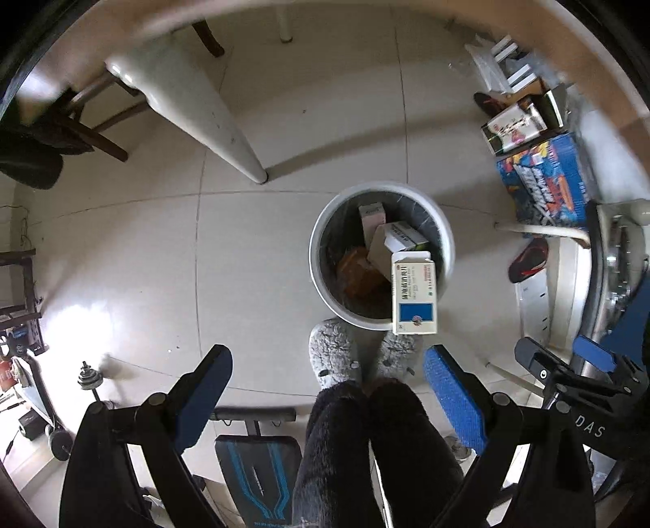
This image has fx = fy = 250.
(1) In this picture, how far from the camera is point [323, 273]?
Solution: 41.0 cm
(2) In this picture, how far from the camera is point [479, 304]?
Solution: 67.9 cm
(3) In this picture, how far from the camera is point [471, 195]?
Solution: 64.8 cm
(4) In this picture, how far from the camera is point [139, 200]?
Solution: 62.3 cm
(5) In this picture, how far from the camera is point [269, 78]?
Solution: 59.5 cm
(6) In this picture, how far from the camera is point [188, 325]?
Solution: 66.4 cm
